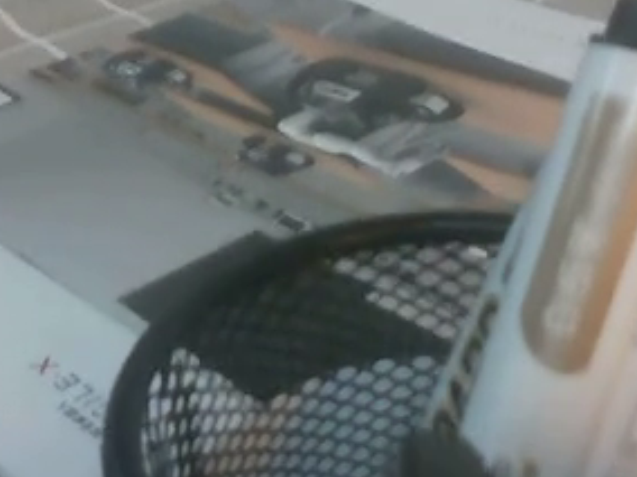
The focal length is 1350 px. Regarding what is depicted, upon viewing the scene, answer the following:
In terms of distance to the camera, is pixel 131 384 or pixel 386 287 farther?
pixel 386 287

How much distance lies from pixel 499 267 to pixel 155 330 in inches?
1.78

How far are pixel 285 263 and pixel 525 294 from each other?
39mm

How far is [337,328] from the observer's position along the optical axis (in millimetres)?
198

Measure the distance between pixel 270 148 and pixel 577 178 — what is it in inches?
10.13

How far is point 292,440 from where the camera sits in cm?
19.9

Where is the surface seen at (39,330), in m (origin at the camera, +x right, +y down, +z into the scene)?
(-0.070, 0.023, 0.335)

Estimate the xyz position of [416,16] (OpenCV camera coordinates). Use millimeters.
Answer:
(35, -81, 501)

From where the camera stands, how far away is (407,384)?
20.3 cm

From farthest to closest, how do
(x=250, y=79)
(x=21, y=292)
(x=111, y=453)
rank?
1. (x=250, y=79)
2. (x=21, y=292)
3. (x=111, y=453)

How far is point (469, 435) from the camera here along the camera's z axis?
171 millimetres

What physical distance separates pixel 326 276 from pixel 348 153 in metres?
0.220

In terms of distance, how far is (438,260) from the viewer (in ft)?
0.656

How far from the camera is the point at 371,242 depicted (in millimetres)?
195

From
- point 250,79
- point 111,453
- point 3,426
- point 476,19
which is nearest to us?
point 111,453

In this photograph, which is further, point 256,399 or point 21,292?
point 21,292

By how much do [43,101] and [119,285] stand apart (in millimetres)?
116

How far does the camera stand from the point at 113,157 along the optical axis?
41.0 centimetres

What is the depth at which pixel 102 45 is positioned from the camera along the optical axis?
1.573 feet

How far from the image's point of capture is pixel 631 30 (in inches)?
6.42

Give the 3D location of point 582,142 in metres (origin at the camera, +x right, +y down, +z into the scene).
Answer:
(0.031, -0.011, 0.162)

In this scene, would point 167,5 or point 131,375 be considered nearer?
point 131,375
